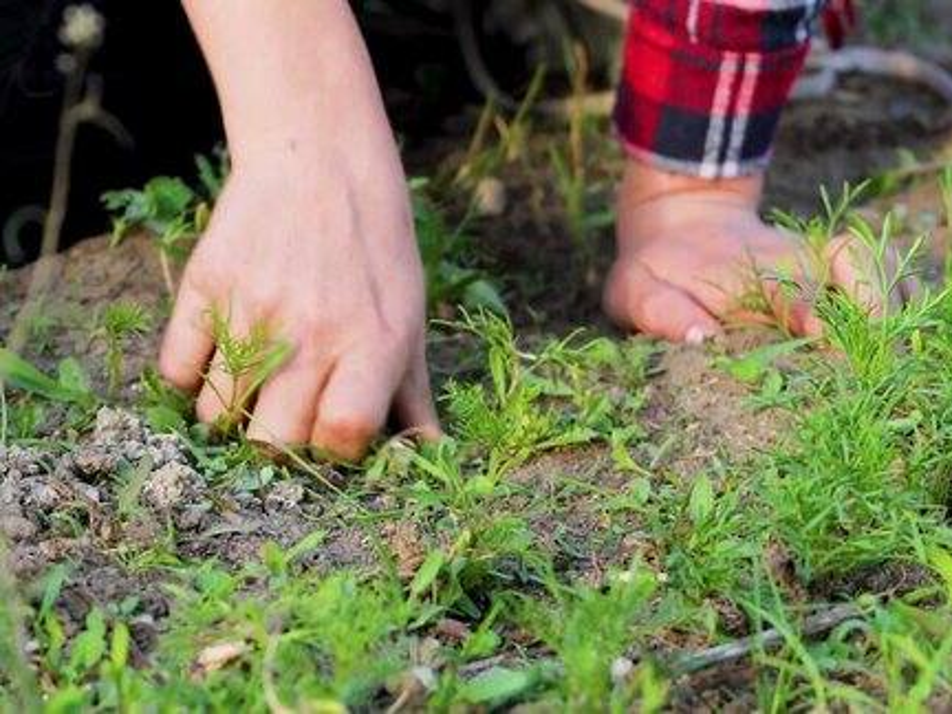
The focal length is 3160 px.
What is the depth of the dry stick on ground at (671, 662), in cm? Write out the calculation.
Edge pixels: (463, 672), (866, 609)
Real size ≈ 12.2 cm
Size in the image = √((866 - 463)² + (672 - 609)²) = 408 px
Distance = focal length × real size / size in the image = 3160 × 12.2 / 408 = 94.5 cm
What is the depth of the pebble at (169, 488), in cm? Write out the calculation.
Edge pixels: (142, 486), (204, 486)
Real size ≈ 2.0 cm
Size in the image = 204 - 142 = 62 px
Distance = focal length × real size / size in the image = 3160 × 2.0 / 62 = 101.9 cm
